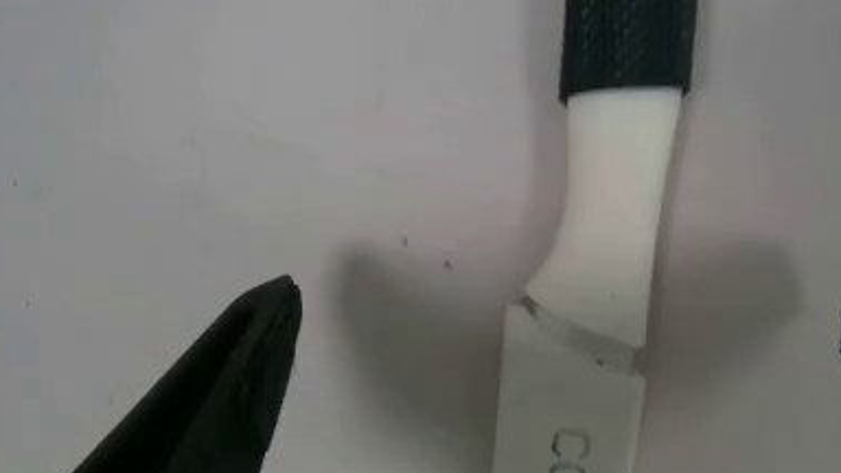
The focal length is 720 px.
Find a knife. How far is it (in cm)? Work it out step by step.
Location: (577, 325)
Edges: (524, 299), (645, 317)
Size in pixels = sqrt((645 - 524)**2 + (317 - 299)**2) = 122 px
Actual size ~ 2.3 cm
Distance = focal length * actual size / size in pixels = 720 * 2.3 / 122 = 13.6 cm
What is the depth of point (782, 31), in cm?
13.3
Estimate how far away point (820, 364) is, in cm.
14.3
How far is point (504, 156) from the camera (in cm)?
13.7
